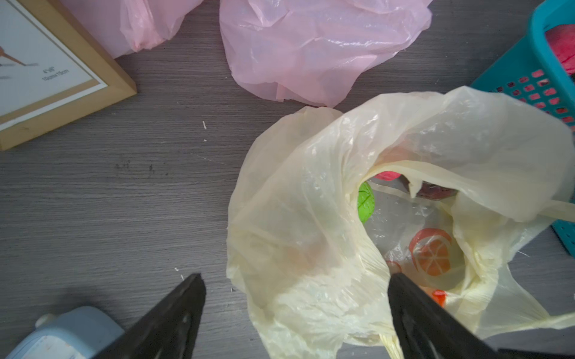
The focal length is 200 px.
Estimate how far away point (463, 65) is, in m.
0.295
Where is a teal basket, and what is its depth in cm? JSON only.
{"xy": [528, 74], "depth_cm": 21.6}
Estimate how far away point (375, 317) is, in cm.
14.3
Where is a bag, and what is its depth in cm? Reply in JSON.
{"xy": [300, 46], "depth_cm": 18.7}
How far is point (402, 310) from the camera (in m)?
0.084
